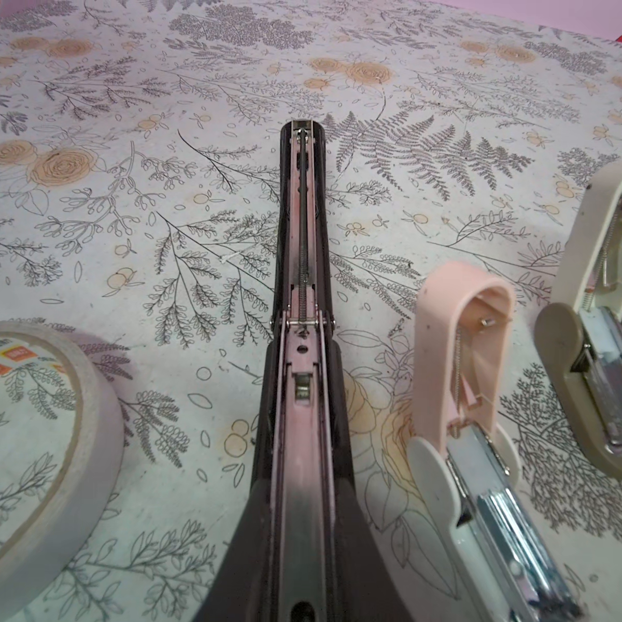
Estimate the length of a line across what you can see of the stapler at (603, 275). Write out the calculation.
Physical span ≈ 10.9 cm
Endpoints: (597, 466), (607, 164)
Span in the image = √((607 - 597)² + (466 - 164)²) = 302 px
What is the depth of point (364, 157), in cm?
24.7
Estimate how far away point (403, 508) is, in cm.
12.4
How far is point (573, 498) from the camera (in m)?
0.128
